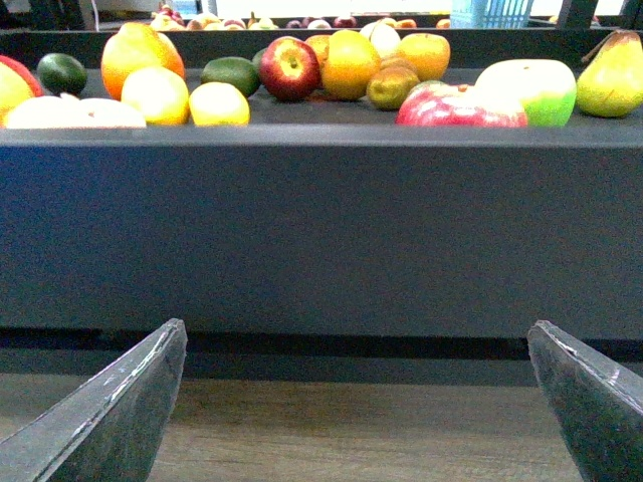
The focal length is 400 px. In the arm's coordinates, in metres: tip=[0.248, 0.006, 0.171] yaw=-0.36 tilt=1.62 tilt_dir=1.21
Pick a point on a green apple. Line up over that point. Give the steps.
Green apple: at (557, 92)
Where the gripper would land: (353, 346)
Error right in the picture ≈ 0.218 m
Error up in the picture ≈ 0.328 m
Picture right, in the arm's axes = (cos(yaw), sin(yaw)) = (cos(-0.36), sin(-0.36)) = (0.936, -0.352)
Picture up, in the arm's axes = (-sin(yaw), cos(yaw)) = (0.352, 0.936)
Move = error right × picture right + error up × picture up = 0.218 × (0.936, -0.352) + 0.328 × (0.352, 0.936) = (0.320, 0.230) m
Target = tip + move = (0.248, 0.006) + (0.320, 0.230) = (0.568, 0.236) m
Length of the move = √(0.320² + 0.230²) = 0.394 m
Lined up already (within 0.02 m)? 0.394 ≥ 0.02, so no
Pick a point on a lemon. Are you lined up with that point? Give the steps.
Lemon: at (217, 104)
Where the gripper would land: (353, 346)
Error right in the picture ≈ -0.121 m
Error up in the picture ≈ 0.369 m
Picture right, in the arm's axes = (cos(yaw), sin(yaw)) = (cos(-0.36), sin(-0.36)) = (0.936, -0.352)
Picture up, in the arm's axes = (-sin(yaw), cos(yaw)) = (0.352, 0.936)
Move = error right × picture right + error up × picture up = -0.121 × (0.936, -0.352) + 0.369 × (0.352, 0.936) = (0.017, 0.388) m
Target = tip + move = (0.248, 0.006) + (0.017, 0.388) = (0.265, 0.394) m
Length of the move = √(0.017² + 0.388²) = 0.388 m
Lined up (within 0.02 m)? 0.388 ≥ 0.02, so no
